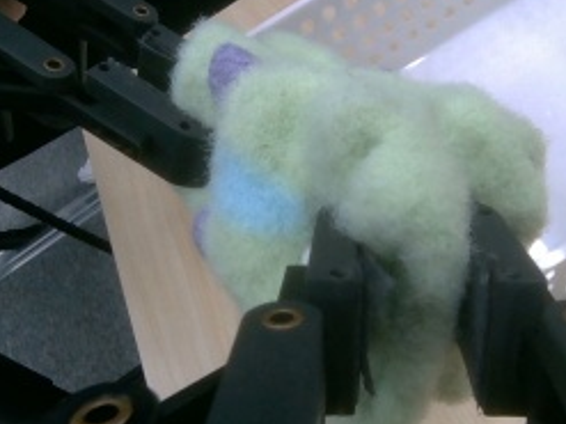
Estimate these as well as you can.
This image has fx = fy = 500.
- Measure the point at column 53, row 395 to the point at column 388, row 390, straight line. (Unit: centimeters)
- 54.8 cm
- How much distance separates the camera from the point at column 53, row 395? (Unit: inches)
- 21.7 in
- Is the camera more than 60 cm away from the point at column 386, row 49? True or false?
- False
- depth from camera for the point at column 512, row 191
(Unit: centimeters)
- 9.1 cm
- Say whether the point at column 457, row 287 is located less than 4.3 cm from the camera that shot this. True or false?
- False
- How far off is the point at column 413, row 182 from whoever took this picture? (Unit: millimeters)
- 77 mm
